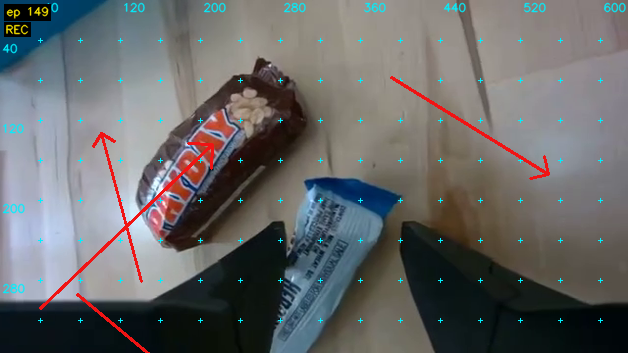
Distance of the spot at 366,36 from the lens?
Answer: 117 mm
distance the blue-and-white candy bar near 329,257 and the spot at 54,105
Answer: 217 mm
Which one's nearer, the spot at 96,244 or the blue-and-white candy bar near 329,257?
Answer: The blue-and-white candy bar near 329,257
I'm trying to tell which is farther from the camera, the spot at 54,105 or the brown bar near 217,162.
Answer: The spot at 54,105
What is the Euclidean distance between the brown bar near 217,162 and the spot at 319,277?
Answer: 54 mm
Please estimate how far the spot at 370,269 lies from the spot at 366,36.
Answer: 85 mm
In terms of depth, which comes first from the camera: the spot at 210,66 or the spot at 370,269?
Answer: The spot at 370,269
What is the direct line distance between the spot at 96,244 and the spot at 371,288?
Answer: 162 mm
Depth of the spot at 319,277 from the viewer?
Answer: 101 mm
